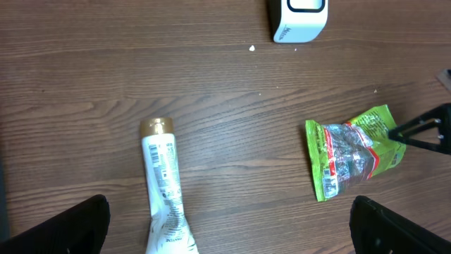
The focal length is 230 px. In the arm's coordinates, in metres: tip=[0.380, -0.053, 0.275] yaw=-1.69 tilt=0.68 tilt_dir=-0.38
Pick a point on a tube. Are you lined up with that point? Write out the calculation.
Tube: at (171, 239)
Where the gripper would land if lowered straight down: (190, 181)
Gap right in the image ≈ -0.024 m
Gap up in the image ≈ -0.073 m
Image right, in the arm's axes = (cos(yaw), sin(yaw)) = (cos(-1.69), sin(-1.69)) = (-0.119, -0.993)
Image up, in the arm's axes = (-sin(yaw), cos(yaw)) = (0.993, -0.119)
Move = gap right × image right + gap up × image up = -0.024 × (-0.119, -0.993) + (-0.073) × (0.993, -0.119) = (-0.070, 0.033) m
Target = tip + move = (0.380, -0.053) + (-0.070, 0.033) = (0.310, -0.020) m
Distance to move = √((-0.070)² + 0.033²) = 0.077 m
Lined up (within 0.02 m)? 0.077 ≥ 0.02, so no
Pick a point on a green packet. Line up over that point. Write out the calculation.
Green packet: at (353, 151)
Where the gripper would land if lowered straight down: (190, 181)
Gap right in the image ≈ 0.268 m
Gap up in the image ≈ 0.051 m
Image right, in the arm's axes = (cos(yaw), sin(yaw)) = (cos(-1.69), sin(-1.69)) = (-0.119, -0.993)
Image up, in the arm's axes = (-sin(yaw), cos(yaw)) = (0.993, -0.119)
Move = gap right × image right + gap up × image up = 0.268 × (-0.119, -0.993) + 0.051 × (0.993, -0.119) = (0.019, -0.272) m
Target = tip + move = (0.380, -0.053) + (0.019, -0.272) = (0.399, -0.325) m
Distance to move = √(0.019² + (-0.272)²) = 0.273 m
Lined up to begin with (within 0.02 m)? 0.273 ≥ 0.02, so no
